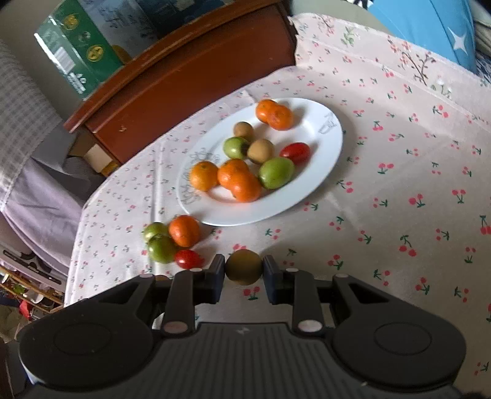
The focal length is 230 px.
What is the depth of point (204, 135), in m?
0.327
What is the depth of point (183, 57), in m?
0.329
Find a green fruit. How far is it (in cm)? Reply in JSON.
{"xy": [276, 171], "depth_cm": 20.1}
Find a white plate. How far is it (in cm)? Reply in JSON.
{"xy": [318, 128], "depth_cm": 23.5}
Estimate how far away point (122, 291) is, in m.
0.074
